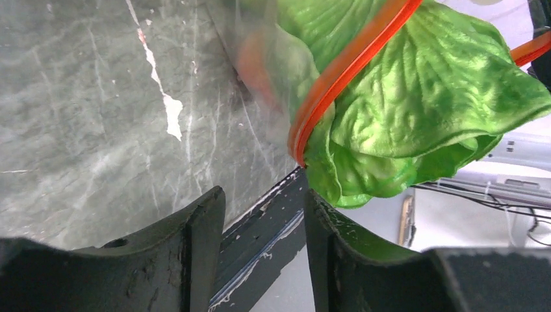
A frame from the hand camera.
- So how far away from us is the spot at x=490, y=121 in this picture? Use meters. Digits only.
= 0.126
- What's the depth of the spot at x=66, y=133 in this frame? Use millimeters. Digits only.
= 176
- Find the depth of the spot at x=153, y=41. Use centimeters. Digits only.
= 20.9
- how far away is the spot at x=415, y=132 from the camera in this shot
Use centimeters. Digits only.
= 12.7
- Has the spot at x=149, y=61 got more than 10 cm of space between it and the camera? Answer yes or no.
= Yes
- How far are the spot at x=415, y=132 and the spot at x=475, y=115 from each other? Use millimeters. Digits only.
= 26
